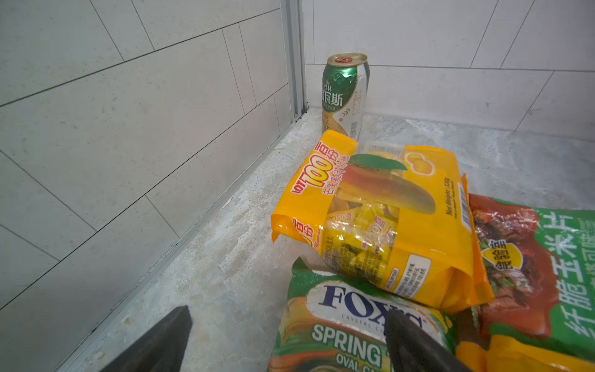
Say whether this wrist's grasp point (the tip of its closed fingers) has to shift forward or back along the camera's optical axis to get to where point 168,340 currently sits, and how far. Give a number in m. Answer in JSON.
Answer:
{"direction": "back", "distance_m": 0.020}

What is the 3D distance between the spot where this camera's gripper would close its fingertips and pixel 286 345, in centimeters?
7.1

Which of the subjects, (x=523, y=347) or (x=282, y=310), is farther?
(x=282, y=310)

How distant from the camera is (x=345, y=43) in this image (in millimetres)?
404

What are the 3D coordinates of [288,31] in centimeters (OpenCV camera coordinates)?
(0.2, -28.4, 37.9)

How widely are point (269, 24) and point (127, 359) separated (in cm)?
41.9

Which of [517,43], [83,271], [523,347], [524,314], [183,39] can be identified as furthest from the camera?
[517,43]

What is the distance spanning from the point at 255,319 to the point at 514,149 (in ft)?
1.331

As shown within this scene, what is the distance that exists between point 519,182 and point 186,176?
42.7 cm

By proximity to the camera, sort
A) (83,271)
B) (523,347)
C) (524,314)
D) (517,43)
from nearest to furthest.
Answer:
1. (523,347)
2. (524,314)
3. (83,271)
4. (517,43)

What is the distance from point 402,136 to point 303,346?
338 mm

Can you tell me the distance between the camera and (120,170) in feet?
0.713

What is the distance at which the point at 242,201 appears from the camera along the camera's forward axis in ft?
1.008

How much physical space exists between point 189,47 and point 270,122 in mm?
184

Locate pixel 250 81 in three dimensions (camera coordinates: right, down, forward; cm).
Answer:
(-6.2, -17.9, 34.2)

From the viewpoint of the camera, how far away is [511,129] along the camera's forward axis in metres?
0.353

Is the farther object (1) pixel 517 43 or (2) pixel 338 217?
(1) pixel 517 43

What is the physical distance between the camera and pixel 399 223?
0.152 m

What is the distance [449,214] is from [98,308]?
355 mm

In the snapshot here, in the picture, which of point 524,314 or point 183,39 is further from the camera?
point 183,39

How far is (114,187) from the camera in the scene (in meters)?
0.216

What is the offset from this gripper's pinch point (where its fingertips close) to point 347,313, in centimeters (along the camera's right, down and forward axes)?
(4.5, 2.9, 5.9)

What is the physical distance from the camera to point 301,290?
17.6 cm

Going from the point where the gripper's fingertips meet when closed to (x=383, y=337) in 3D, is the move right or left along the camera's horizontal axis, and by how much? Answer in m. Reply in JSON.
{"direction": "right", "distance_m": 0.066}

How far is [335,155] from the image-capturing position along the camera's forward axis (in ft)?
0.753

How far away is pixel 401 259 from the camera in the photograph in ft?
0.474

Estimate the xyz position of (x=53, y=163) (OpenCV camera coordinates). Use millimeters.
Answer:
(-196, -27, 173)
